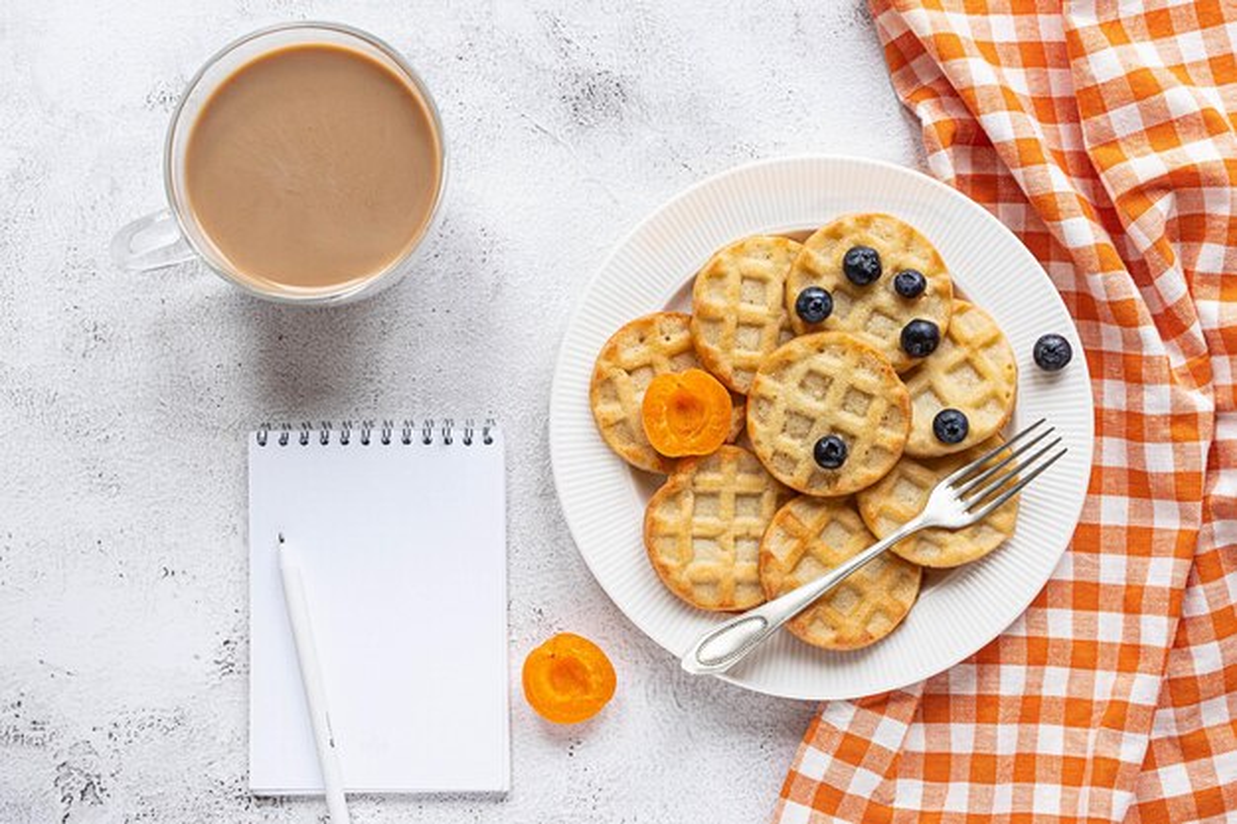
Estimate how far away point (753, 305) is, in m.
0.804
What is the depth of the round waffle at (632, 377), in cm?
80.8
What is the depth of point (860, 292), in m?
0.799
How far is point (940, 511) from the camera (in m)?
0.797
